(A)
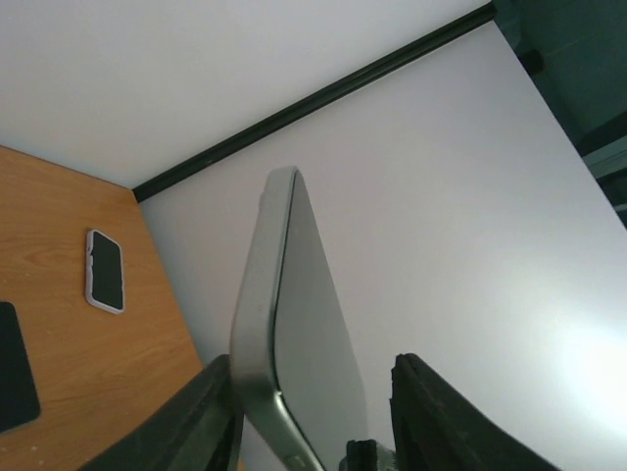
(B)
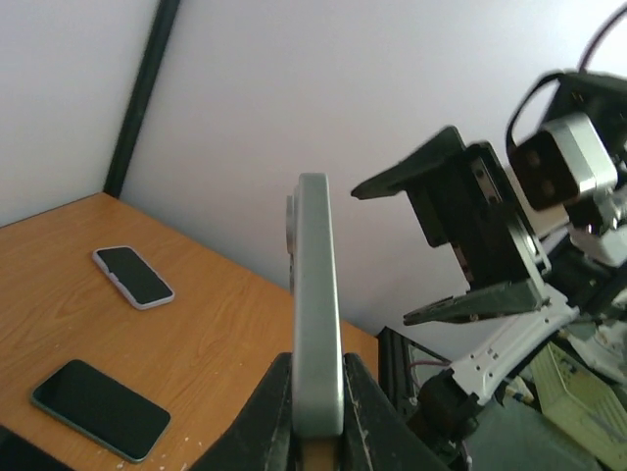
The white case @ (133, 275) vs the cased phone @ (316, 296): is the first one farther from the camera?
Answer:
yes
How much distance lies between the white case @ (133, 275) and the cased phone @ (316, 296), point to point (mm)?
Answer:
649 mm
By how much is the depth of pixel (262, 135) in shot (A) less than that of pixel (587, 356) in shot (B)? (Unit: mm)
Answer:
405 mm
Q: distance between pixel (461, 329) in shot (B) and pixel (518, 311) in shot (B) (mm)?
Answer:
732 mm
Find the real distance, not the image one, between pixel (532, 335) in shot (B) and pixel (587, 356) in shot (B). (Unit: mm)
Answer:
1053 mm
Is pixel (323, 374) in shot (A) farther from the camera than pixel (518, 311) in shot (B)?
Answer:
no
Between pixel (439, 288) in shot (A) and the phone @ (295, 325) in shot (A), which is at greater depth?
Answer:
pixel (439, 288) in shot (A)
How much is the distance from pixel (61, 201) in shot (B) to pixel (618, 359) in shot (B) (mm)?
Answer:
1708 mm
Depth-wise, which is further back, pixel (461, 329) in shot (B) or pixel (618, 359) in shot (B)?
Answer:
pixel (618, 359) in shot (B)
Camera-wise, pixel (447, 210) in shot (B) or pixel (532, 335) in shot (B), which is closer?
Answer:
pixel (447, 210) in shot (B)
